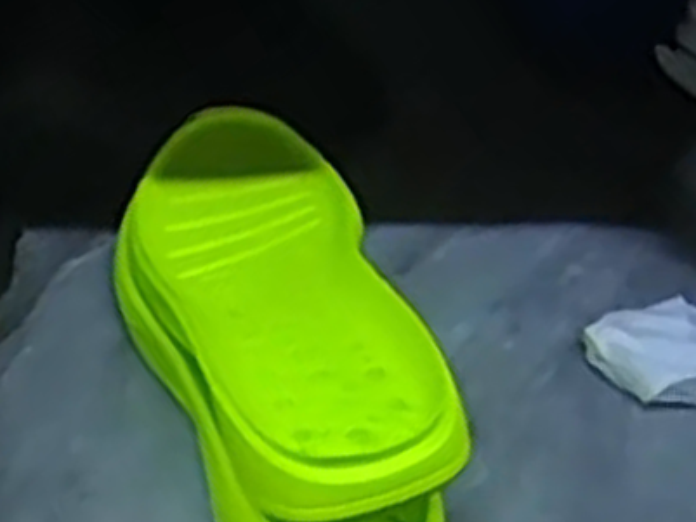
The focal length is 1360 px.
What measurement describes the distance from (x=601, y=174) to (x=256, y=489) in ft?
1.618

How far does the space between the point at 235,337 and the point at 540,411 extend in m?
0.164

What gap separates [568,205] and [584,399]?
12.05 inches

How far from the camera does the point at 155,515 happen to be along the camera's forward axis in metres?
0.578

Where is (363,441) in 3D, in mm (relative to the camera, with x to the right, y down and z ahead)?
(6, 68, 522)

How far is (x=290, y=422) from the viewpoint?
53.9cm

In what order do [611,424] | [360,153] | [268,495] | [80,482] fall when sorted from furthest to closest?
[360,153] → [611,424] → [80,482] → [268,495]

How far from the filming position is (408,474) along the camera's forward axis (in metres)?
0.494

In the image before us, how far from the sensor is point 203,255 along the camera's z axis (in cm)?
64.1

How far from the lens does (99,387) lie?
0.637 metres

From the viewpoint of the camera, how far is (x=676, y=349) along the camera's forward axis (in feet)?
2.225

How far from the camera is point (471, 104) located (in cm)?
95.5

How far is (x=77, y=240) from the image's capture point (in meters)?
0.717

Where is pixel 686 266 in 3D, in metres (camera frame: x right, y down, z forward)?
(0.185, 0.003, 0.751)

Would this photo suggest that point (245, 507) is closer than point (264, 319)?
Yes

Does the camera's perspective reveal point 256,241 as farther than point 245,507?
Yes

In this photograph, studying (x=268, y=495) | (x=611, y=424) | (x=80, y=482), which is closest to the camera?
(x=268, y=495)

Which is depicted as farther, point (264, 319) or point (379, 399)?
point (264, 319)

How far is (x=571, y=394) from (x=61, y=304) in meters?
0.256

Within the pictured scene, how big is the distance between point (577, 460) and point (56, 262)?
0.283 meters

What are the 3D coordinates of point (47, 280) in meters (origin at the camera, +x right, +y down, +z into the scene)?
(-0.156, 0.010, 0.704)

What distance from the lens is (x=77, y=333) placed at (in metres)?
0.659

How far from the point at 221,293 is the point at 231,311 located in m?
0.014
